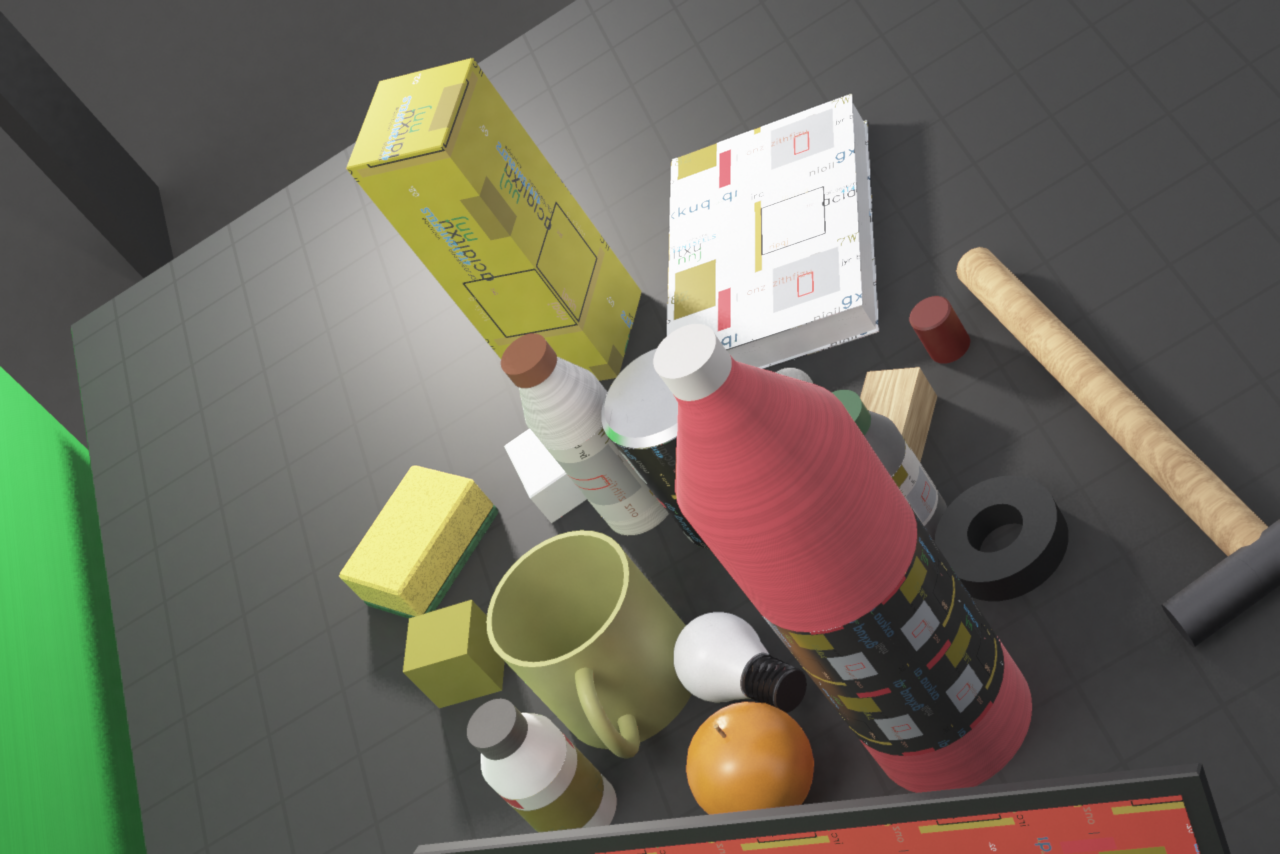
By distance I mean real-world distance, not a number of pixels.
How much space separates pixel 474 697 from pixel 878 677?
1.153 ft

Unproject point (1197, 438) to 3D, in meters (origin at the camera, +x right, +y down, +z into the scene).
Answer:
(0.300, 0.006, 1.221)

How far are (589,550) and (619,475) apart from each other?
74 mm

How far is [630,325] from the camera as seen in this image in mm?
1498

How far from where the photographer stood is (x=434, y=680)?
134.6cm

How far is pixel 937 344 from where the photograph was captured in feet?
4.37

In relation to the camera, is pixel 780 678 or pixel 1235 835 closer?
pixel 1235 835

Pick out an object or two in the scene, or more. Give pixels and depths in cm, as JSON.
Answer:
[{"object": "bottle", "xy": [539, 769], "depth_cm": 120.3}]

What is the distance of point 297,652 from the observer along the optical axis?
146.0cm

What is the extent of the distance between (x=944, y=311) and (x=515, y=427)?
318 mm

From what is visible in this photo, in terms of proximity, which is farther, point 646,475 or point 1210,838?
point 646,475

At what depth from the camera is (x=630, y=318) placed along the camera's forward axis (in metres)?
1.50

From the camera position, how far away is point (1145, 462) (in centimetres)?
120.3

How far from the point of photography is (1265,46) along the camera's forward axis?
1.38 meters

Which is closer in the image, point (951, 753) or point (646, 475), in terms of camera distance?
point (951, 753)

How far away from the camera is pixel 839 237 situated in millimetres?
1417

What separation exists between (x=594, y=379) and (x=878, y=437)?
7.47 inches

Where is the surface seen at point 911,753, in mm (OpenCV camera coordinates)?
(135, 162, 1130)
